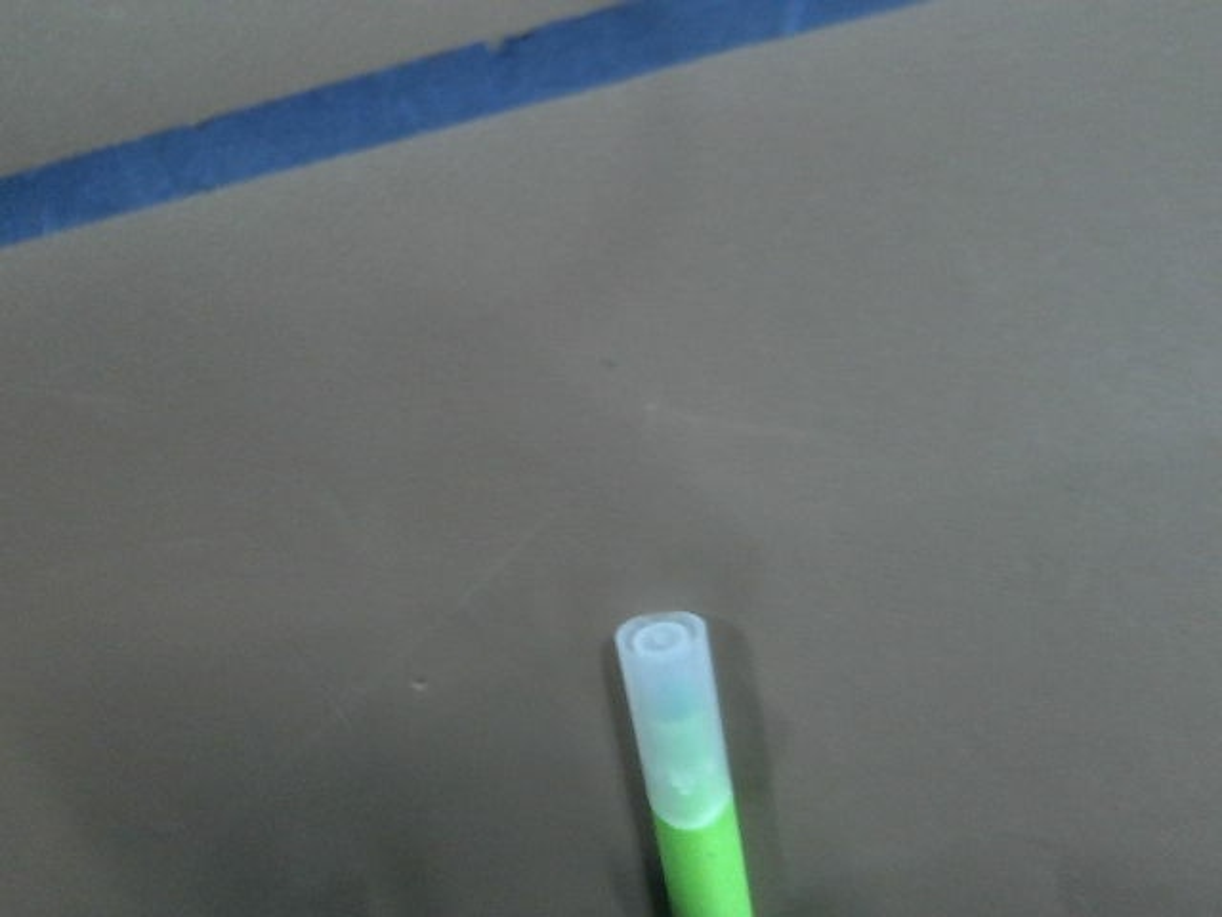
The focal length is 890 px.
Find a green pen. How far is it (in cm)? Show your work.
Position in the image: (663, 648)
Opposite edges: (644, 773), (725, 760)
Span in pixels = sqrt((725 - 644)^2 + (773 - 760)^2) = 82 px
Physical span: about 1.5 cm
Distance from the camera = focal length * physical span / span in pixels = 890 * 1.5 / 82 = 16.3 cm
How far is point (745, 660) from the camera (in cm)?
16.3
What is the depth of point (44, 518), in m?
0.16
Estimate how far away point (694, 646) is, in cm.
15.5
